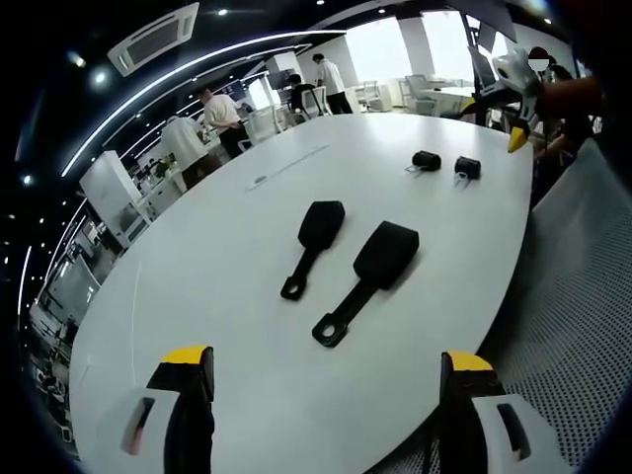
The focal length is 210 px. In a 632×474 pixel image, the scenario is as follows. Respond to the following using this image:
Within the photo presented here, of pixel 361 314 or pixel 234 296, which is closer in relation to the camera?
pixel 361 314

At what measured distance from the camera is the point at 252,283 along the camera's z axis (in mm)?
285

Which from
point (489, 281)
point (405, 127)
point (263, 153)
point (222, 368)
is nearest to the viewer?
point (489, 281)

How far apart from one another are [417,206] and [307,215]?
16.8 cm

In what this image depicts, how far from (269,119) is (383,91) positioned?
2.647 meters

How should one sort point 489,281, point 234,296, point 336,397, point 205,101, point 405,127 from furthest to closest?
point 205,101
point 405,127
point 234,296
point 489,281
point 336,397

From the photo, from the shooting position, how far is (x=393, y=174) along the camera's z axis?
1.232ft

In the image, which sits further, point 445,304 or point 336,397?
point 445,304

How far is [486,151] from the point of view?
0.359m

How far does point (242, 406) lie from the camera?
0.166 meters

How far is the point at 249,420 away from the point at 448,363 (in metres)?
0.198

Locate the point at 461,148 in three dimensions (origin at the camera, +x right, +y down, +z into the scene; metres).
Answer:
(0.336, -0.253, 0.390)

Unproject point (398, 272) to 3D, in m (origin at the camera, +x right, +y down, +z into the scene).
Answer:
(0.079, 0.022, 0.215)

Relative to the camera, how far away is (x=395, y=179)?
0.361m

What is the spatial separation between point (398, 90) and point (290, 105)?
94.15 inches

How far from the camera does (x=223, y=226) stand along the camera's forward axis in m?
0.433

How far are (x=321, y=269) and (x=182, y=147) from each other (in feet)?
9.297

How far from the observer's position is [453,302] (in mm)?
183

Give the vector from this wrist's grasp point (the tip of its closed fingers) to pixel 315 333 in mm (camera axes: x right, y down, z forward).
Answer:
(-13, 26, 89)

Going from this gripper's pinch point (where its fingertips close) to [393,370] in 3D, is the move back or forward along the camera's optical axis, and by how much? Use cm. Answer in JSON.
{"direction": "forward", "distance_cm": 4.4}

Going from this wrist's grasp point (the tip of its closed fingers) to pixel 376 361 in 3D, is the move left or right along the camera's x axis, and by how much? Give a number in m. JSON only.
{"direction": "right", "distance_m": 0.044}

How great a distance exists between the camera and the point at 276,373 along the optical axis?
187 millimetres

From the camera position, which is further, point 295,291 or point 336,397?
point 295,291

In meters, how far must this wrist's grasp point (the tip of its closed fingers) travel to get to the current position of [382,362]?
0.085

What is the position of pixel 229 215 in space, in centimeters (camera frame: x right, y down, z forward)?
(-22.9, -8.5, 46.0)

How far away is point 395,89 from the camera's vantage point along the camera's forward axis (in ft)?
10.420

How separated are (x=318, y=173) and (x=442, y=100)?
92.72 inches
